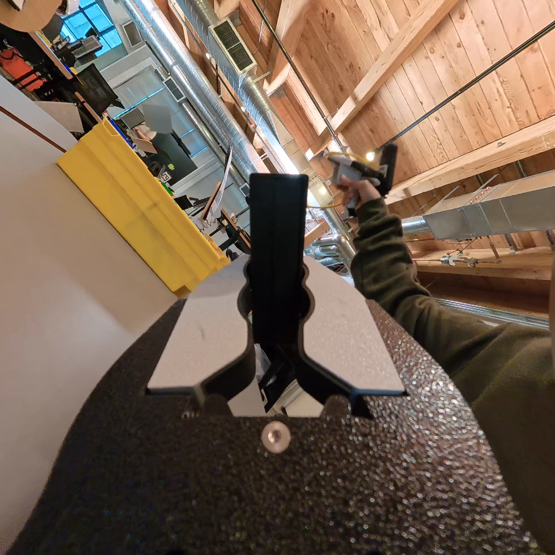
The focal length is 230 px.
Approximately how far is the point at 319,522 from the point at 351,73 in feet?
12.844

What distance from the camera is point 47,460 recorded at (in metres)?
0.098

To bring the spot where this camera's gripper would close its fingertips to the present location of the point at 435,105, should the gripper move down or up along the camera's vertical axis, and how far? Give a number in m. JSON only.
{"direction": "up", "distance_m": 1.728}

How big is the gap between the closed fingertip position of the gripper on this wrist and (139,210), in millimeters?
347

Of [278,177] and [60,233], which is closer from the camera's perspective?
[278,177]

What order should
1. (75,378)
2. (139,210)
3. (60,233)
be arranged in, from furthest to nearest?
(139,210) → (60,233) → (75,378)

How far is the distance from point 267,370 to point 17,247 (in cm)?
96.8

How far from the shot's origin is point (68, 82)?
2.749 m

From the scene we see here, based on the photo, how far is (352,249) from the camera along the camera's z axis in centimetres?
387.7

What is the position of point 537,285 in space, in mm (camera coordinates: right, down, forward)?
(2932, 86, 2628)

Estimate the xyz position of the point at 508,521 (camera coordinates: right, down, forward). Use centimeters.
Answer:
(4.1, 4.3, 4.1)

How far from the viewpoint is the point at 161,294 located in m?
0.357

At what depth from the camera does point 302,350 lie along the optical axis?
7.3 cm

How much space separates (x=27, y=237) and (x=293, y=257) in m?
0.222

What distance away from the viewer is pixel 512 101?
1889 mm

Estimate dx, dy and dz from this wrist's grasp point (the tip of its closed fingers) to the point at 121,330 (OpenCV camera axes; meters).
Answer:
(-0.138, 0.057, 0.063)

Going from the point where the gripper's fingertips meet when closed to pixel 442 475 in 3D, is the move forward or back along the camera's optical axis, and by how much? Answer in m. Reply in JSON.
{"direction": "back", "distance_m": 0.099}

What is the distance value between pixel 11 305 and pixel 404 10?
333.5 cm

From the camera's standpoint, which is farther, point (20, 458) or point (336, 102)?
point (336, 102)

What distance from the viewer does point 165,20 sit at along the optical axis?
15.498 ft

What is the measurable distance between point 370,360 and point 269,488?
42 millimetres

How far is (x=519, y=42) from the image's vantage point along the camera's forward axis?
1.680 meters

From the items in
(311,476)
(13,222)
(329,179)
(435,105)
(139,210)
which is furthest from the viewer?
(329,179)

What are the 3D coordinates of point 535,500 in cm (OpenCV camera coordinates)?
(22.3, 19.3, 20.1)

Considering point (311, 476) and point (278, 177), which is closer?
point (311, 476)

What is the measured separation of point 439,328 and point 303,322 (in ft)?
1.378

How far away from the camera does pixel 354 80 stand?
9.487ft
